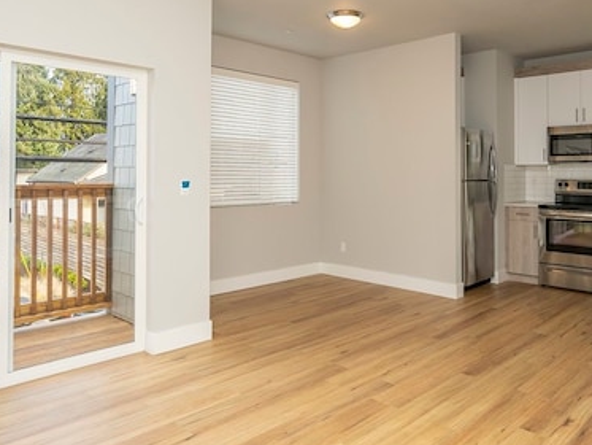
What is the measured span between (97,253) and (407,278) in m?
3.54

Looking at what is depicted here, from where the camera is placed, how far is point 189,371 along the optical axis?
3441 millimetres

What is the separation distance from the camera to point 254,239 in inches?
238

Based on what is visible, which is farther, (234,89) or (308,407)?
(234,89)

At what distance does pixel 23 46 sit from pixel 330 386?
9.29 feet

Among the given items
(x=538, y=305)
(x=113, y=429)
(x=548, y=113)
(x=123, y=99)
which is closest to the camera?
(x=113, y=429)

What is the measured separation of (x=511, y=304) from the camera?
5.24 metres

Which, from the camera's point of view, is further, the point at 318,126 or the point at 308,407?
the point at 318,126

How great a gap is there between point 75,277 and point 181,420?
4.95ft

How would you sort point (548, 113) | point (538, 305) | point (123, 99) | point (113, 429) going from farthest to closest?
point (548, 113) > point (538, 305) > point (123, 99) > point (113, 429)

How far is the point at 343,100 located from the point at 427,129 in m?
1.33

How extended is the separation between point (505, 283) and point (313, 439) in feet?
14.6

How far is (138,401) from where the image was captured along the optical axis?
2.99 m

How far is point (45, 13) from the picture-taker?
308 centimetres

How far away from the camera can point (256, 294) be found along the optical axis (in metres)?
5.63

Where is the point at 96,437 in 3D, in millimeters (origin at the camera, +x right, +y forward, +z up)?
(-1009, 2579, -1077)

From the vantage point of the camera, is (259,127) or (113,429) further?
(259,127)

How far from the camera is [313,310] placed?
4981 mm

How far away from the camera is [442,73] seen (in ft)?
17.8

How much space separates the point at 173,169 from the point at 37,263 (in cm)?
114

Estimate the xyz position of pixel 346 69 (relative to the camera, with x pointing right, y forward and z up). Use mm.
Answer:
(651, 6385, 1980)

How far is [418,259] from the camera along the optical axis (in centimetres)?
582

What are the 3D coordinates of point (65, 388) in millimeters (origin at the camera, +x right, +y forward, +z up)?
(-1426, 3150, -1020)
